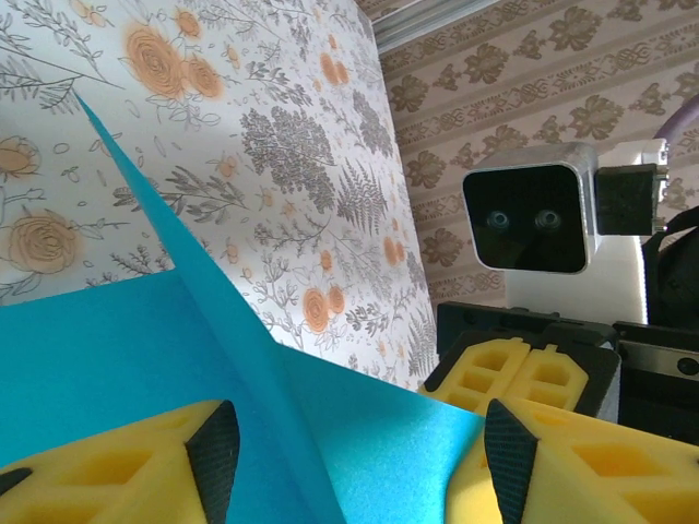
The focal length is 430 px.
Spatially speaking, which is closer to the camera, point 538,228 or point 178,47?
point 538,228

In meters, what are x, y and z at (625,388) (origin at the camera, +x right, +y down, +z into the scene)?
(0.099, 0.046, 0.154)

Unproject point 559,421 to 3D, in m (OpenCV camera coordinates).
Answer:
(0.037, 0.029, 0.076)

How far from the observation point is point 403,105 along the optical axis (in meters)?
0.77

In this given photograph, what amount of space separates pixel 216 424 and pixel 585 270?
0.468 ft

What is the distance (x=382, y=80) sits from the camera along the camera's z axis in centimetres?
70.8

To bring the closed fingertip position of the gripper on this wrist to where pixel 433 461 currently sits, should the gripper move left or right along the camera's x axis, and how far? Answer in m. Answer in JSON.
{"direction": "right", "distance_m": 0.018}

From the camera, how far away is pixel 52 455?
6.7 centimetres

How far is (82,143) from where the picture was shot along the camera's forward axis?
0.698 ft

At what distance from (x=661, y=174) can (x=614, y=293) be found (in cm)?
4.7

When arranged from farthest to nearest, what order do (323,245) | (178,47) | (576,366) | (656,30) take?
1. (656,30)
2. (323,245)
3. (178,47)
4. (576,366)

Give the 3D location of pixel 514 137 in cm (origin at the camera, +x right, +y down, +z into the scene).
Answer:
(26.0, -20.2, 68.1)

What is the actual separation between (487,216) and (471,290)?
0.58m

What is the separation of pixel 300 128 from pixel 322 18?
204mm

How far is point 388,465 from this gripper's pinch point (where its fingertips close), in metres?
0.02

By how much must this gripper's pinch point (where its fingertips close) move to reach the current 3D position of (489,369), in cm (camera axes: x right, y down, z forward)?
(4.2, 0.0, 4.3)

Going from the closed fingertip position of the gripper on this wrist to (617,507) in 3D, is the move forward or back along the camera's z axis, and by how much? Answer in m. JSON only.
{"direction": "back", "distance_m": 0.041}

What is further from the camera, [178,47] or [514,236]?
[178,47]

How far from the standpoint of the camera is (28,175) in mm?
187

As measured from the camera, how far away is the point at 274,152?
0.37m

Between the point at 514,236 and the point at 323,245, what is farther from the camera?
the point at 323,245

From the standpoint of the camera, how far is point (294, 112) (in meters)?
0.41

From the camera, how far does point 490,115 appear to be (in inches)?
27.46

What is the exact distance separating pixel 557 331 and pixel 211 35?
1.050 feet

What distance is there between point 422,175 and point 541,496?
720 mm

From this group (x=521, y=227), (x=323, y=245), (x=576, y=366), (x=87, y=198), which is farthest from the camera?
(x=323, y=245)

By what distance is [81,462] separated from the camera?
66 mm
